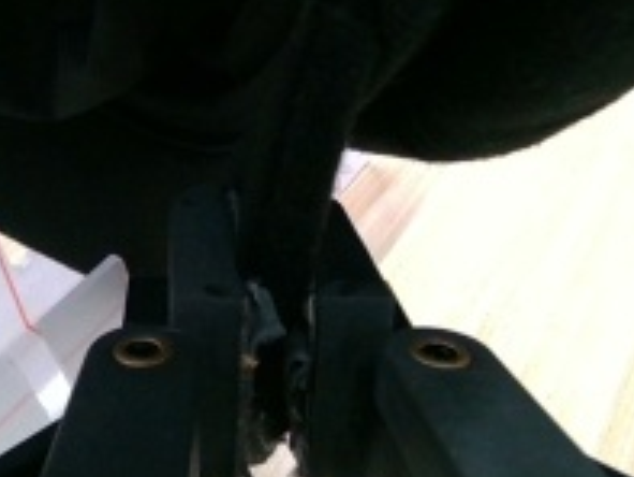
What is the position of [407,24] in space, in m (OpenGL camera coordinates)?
(0.009, 0.022, -0.073)

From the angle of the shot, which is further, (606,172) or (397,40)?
(606,172)

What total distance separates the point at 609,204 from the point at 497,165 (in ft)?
0.15

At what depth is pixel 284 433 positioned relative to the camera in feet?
0.31

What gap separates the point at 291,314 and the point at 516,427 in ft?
0.10

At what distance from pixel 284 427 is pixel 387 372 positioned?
22mm

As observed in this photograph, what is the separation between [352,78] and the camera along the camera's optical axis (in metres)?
0.08

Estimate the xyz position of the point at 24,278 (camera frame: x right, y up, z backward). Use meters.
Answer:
(-0.100, -0.014, -0.226)

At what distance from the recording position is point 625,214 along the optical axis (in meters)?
0.29

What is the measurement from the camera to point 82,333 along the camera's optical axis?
16.8 cm

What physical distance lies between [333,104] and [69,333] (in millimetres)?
115

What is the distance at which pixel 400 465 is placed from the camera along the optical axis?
0.08 m

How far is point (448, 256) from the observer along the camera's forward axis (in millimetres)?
277

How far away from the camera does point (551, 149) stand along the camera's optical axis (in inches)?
12.81

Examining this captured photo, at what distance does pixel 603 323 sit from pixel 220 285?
20.0cm

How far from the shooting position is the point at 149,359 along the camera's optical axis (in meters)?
0.07

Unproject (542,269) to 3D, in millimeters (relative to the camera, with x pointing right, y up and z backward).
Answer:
(79, -11, -270)

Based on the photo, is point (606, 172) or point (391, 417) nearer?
point (391, 417)

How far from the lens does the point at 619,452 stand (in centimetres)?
21.6

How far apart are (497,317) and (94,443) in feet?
0.69
